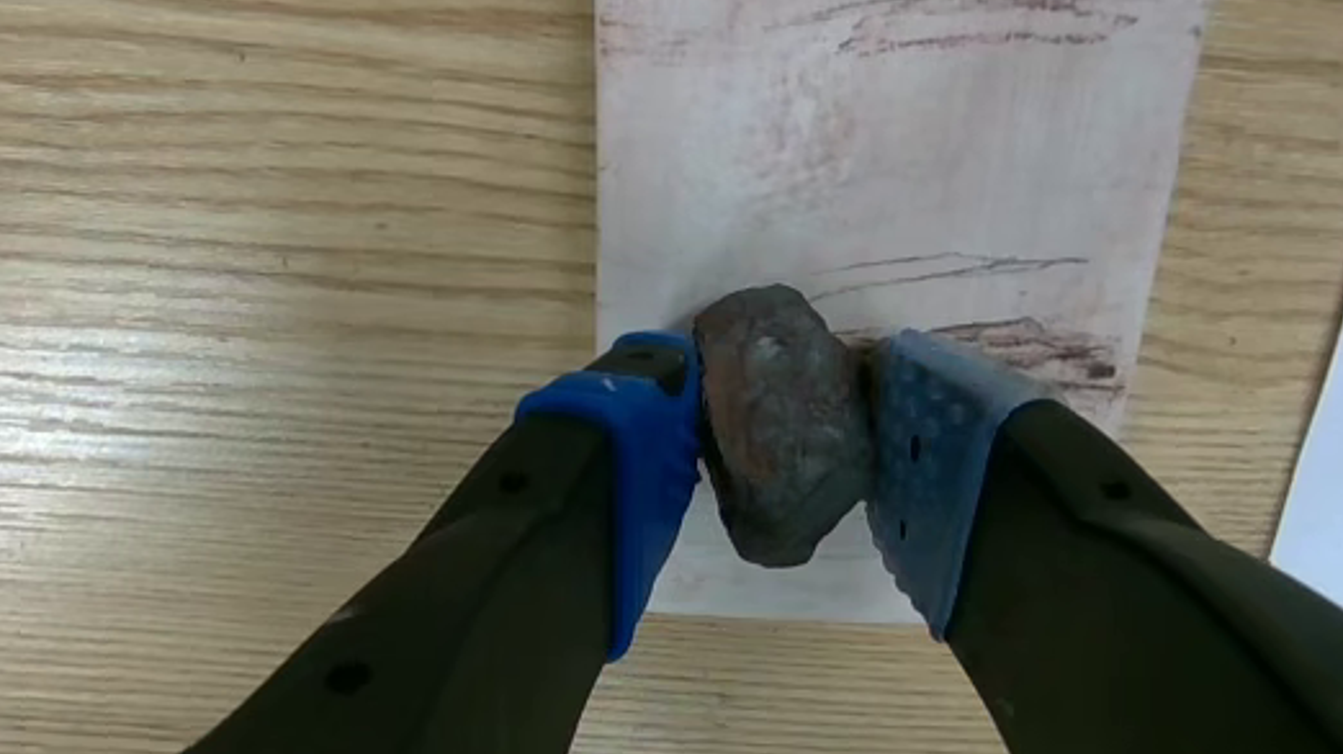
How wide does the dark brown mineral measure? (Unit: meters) The true width of the dark brown mineral is 0.019 m.
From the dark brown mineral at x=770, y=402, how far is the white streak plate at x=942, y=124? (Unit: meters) Going straight from the dark brown mineral to the white streak plate covers 0.037 m.
